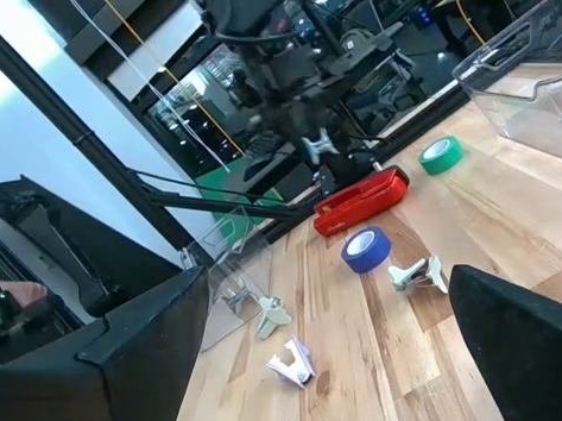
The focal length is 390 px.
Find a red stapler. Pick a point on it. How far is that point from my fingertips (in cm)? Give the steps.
Where the fingertips would meet: at (338, 280), depth ~ 10.9 cm
Red stapler: at (376, 194), depth ~ 57.9 cm
Ahead = object depth - fingertip depth = 57.9 - 10.9 = 47.0 cm
Right of the fingertips ~ 10.2 cm
Down from the fingertips ~ -4.8 cm
Straight-line distance = sqrt(ahead**2 + right**2 + down**2) = sqrt(47.0**2 + 10.2**2 + (-4.8)**2) = 48.3 cm
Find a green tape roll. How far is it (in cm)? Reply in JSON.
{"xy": [441, 155], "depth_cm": 54.9}
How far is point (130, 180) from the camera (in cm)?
74.1
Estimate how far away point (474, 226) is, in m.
0.41
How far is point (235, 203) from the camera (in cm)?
78.3
